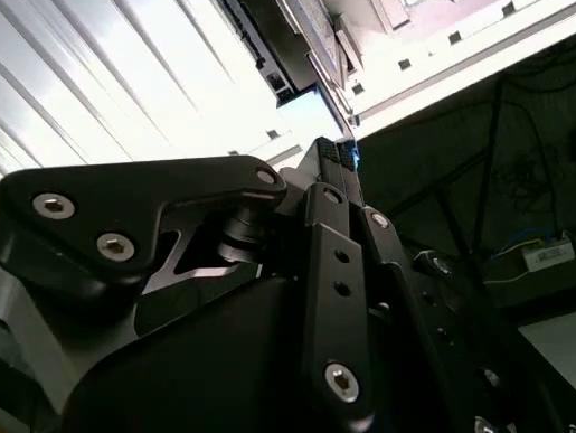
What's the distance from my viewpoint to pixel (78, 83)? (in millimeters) 355
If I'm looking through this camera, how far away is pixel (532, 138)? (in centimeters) 126.2
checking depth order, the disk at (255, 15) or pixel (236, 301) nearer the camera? pixel (236, 301)
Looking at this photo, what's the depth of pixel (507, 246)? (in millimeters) 1495
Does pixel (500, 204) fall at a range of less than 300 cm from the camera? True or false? true
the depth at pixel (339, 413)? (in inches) 2.4
